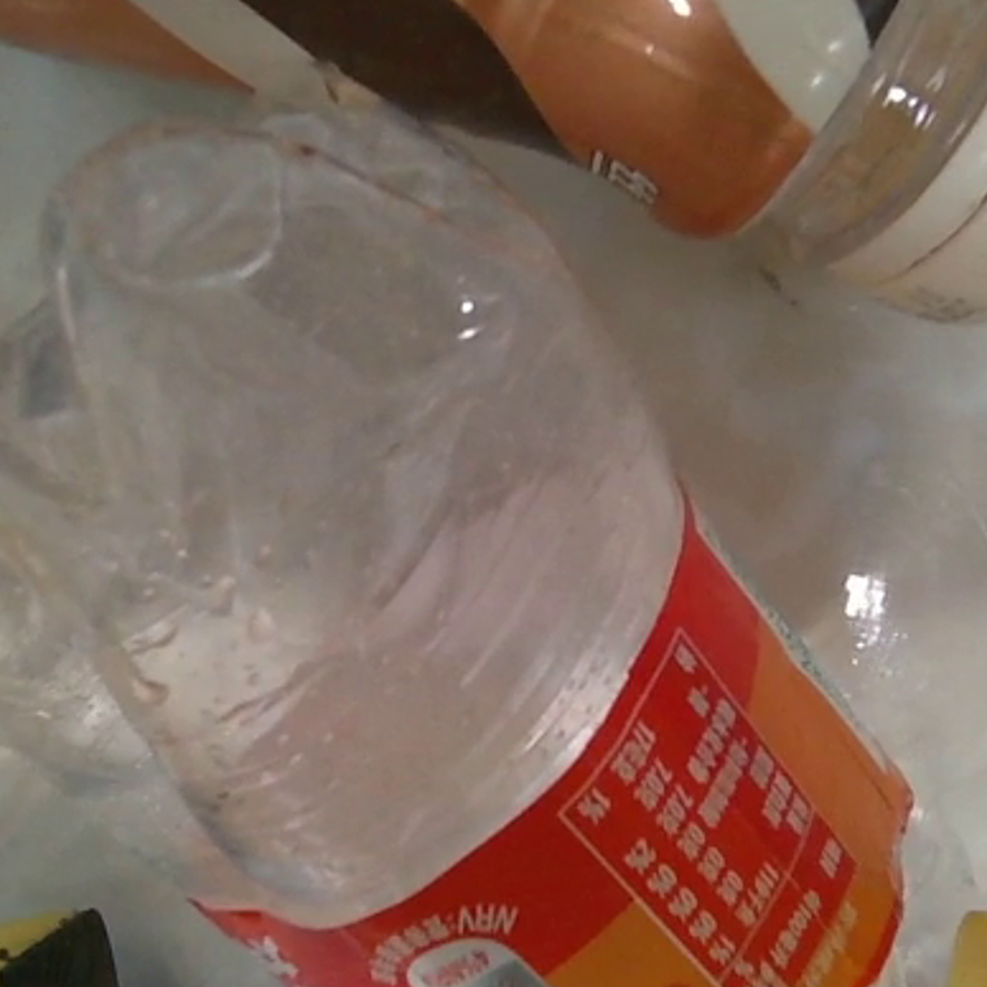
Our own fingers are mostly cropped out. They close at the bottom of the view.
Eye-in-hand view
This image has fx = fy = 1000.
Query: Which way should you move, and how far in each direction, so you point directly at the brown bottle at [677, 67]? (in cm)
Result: Right: 1 cm; up: 7 cm
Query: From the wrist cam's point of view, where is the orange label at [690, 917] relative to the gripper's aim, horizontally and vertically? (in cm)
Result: Right: 1 cm; up: 2 cm
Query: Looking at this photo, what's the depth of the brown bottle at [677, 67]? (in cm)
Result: Approximately 7 cm
